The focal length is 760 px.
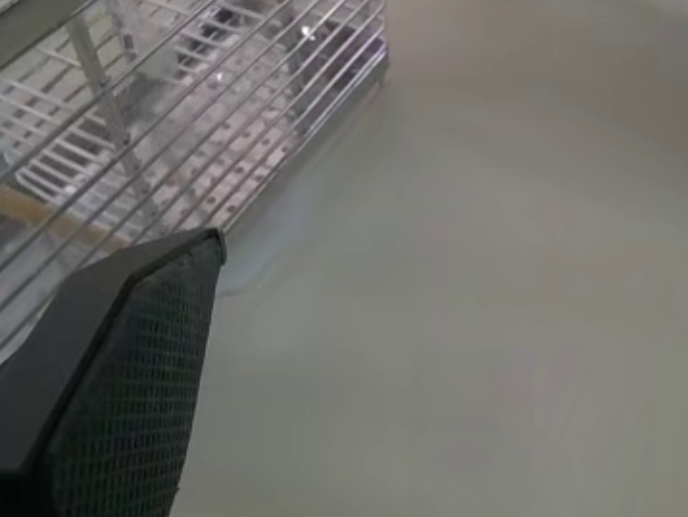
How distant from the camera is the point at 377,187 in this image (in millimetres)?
296

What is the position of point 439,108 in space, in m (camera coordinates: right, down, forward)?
(0.040, -0.064, 0.318)

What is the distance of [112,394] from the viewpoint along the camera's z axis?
0.229ft

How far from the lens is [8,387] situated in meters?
0.066

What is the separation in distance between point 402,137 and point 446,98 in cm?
2.9

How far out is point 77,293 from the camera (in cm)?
7.8

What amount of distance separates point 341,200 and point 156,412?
0.217 meters

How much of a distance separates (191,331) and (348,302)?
17.7cm

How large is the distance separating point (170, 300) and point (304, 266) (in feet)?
0.630

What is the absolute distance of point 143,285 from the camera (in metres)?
0.079

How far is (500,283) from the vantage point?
0.267 meters

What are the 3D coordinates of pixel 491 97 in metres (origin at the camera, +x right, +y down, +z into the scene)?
(0.063, -0.069, 0.320)

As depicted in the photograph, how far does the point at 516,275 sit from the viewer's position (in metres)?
0.268

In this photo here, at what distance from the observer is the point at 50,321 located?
0.241 ft

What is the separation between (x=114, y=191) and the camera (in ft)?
0.713

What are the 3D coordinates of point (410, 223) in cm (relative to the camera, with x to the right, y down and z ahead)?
(2.5, -1.3, 28.5)
